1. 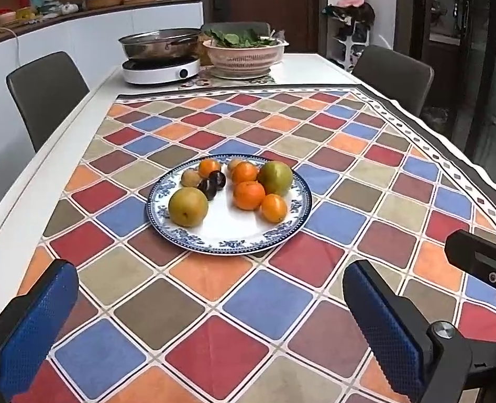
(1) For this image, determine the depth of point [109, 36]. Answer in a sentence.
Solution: From the look of it, point [109, 36] is 69.2 inches from the camera.
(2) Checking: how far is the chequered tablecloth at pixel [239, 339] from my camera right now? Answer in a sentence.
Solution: The distance between the lens and the chequered tablecloth at pixel [239, 339] is 11.0 inches.
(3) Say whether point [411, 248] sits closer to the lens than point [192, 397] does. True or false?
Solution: False
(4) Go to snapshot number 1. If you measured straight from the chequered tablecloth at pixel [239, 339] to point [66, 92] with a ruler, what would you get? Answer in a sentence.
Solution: The actual distance between the chequered tablecloth at pixel [239, 339] and point [66, 92] is close to 39.9 inches.
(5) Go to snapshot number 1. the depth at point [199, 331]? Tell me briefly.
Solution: Point [199, 331] sits 11.2 inches from the camera.
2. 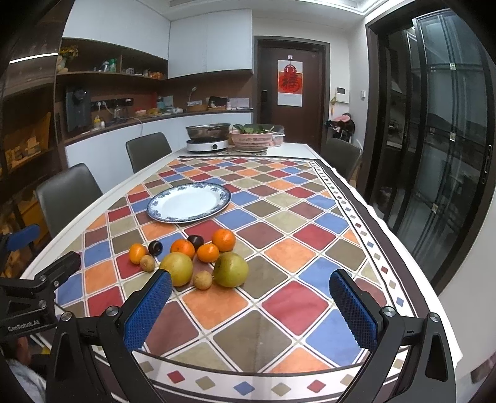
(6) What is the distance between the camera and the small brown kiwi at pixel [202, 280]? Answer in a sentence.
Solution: The estimated depth of the small brown kiwi at pixel [202, 280] from the camera is 9.6 inches.
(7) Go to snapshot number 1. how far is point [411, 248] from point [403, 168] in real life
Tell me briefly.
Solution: The 3D distance between point [403, 168] and point [411, 248] comes to 8.0 inches.
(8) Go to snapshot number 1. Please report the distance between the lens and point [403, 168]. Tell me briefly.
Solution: In camera coordinates, point [403, 168] has a depth of 20.6 inches.
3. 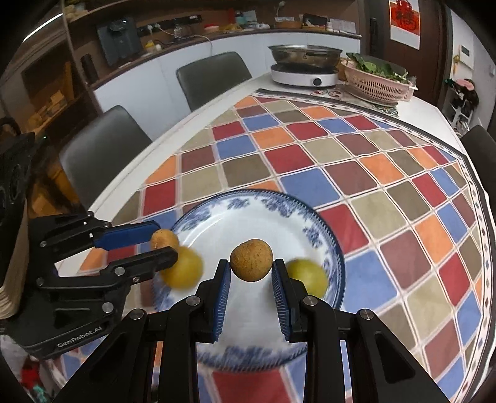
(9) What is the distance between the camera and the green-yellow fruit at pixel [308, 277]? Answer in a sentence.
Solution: The camera sees the green-yellow fruit at pixel [308, 277] at a depth of 5.8 inches.
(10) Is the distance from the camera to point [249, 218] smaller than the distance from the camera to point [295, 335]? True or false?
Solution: False
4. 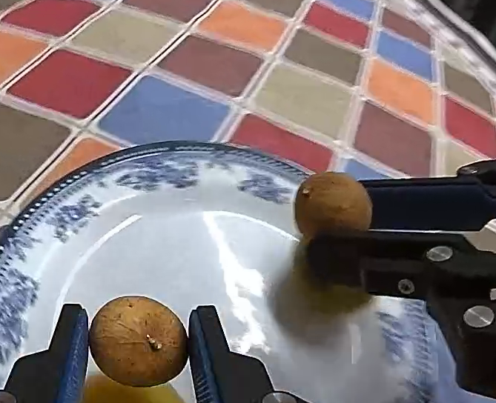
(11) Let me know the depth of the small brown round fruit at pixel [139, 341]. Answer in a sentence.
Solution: The small brown round fruit at pixel [139, 341] has a depth from the camera of 4.5 inches.
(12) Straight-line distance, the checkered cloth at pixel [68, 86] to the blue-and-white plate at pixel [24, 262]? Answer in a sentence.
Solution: The Euclidean distance from the checkered cloth at pixel [68, 86] to the blue-and-white plate at pixel [24, 262] measures 5.9 inches.
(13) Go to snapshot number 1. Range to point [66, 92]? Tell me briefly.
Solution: The range from the camera to point [66, 92] is 36.3 inches.
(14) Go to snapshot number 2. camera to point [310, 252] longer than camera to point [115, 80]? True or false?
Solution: False
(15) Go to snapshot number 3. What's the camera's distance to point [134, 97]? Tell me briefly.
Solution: The range from the camera to point [134, 97] is 27.2 inches.
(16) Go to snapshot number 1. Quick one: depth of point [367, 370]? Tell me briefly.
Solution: In camera coordinates, point [367, 370] has a depth of 9.8 inches.
